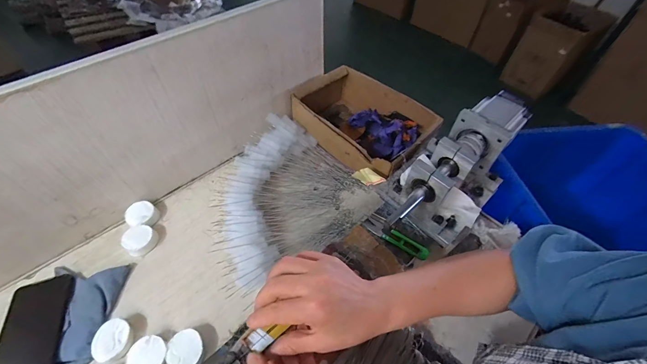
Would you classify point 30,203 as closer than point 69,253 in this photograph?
Yes

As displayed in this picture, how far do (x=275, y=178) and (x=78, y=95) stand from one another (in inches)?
12.47

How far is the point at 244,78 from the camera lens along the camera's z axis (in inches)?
21.65

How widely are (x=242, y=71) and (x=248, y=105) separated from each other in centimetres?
7.4

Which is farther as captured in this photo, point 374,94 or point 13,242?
point 374,94

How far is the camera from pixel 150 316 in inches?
17.14

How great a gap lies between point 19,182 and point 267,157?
1.163ft

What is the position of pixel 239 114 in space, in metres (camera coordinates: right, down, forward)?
(-0.171, -0.137, 0.592)

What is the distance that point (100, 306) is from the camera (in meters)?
0.431

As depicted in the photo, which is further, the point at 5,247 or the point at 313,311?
the point at 5,247

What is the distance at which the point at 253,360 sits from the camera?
0.262 metres

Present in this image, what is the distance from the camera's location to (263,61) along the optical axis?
0.560 metres

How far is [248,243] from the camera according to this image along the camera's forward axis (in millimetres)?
464

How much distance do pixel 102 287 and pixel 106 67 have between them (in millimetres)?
321

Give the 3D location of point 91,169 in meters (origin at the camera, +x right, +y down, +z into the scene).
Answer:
(-0.357, -0.019, 0.448)

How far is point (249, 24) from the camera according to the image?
496mm

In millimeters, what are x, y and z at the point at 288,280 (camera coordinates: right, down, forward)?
(-33, 94, 276)

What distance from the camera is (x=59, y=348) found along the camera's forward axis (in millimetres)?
395

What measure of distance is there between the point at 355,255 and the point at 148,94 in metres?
0.400

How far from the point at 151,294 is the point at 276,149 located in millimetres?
324

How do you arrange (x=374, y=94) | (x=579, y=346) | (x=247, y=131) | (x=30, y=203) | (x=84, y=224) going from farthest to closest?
(x=374, y=94), (x=247, y=131), (x=84, y=224), (x=30, y=203), (x=579, y=346)

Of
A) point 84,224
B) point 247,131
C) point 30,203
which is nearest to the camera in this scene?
point 30,203

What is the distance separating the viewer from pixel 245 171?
55.0 cm
